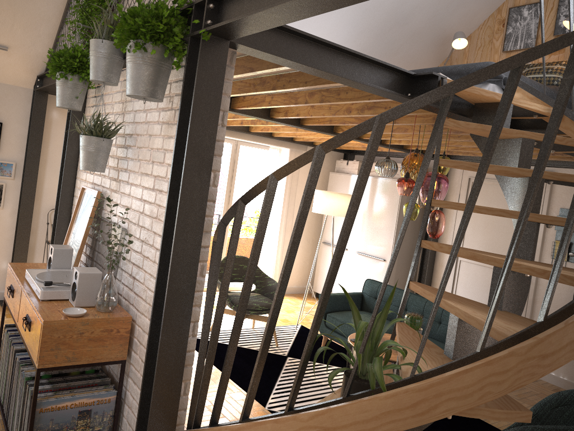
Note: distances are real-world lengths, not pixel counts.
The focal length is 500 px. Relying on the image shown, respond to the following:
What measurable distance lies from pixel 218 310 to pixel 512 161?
1858 millimetres

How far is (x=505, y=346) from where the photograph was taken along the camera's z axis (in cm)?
174

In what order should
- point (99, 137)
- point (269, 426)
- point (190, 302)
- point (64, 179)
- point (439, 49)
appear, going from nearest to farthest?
point (269, 426)
point (190, 302)
point (99, 137)
point (64, 179)
point (439, 49)

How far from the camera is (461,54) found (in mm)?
6717

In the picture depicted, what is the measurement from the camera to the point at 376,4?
5.76m

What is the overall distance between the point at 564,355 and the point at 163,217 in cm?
180

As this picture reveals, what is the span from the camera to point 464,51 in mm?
6674

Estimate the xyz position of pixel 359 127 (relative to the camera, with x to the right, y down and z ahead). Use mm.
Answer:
(264, -244, 1822)

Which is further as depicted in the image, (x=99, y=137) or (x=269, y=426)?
(x=99, y=137)

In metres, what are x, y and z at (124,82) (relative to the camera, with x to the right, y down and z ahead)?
(-1.05, -0.72, 3.19)

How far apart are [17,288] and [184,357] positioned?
140 centimetres

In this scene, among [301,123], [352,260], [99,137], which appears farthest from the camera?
[352,260]

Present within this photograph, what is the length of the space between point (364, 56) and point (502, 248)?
425 centimetres

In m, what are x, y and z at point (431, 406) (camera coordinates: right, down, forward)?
(0.49, 0.72, 1.68)

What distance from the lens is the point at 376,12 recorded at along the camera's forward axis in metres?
5.86

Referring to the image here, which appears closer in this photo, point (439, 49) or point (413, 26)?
point (413, 26)

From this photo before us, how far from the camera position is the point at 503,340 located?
1746 mm

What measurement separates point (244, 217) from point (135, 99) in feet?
15.2

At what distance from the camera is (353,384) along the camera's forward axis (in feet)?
6.30

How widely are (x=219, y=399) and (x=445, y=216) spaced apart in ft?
16.9

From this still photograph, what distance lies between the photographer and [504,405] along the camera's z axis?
5.73 feet

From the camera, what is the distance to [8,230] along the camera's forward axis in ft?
18.0

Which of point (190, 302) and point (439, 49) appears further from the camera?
point (439, 49)
